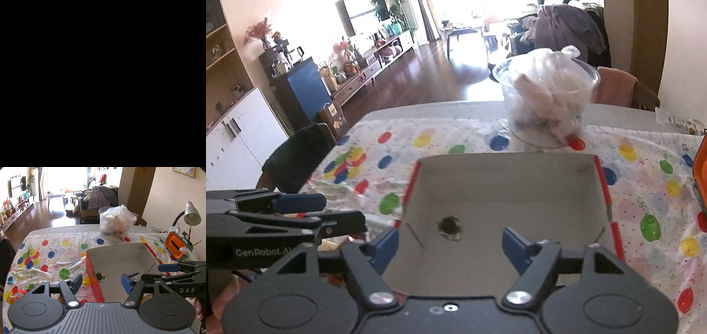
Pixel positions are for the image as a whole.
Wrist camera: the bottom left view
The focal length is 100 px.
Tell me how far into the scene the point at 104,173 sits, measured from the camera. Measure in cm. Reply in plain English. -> Seen from the camera, the point at 104,173 lies at a depth of 236.0 centimetres.
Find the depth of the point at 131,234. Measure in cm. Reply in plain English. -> Relative to the camera, the point at 131,234 sits at a depth of 65.7 centimetres.
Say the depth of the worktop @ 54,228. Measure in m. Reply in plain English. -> The camera sees the worktop @ 54,228 at a depth of 0.602 metres.
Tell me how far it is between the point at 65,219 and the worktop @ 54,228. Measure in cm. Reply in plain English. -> The vector from the point at 65,219 to the worktop @ 54,228 has a length of 197.8 centimetres.
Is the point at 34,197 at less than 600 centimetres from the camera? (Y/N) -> Y
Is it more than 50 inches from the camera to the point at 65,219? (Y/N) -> Y
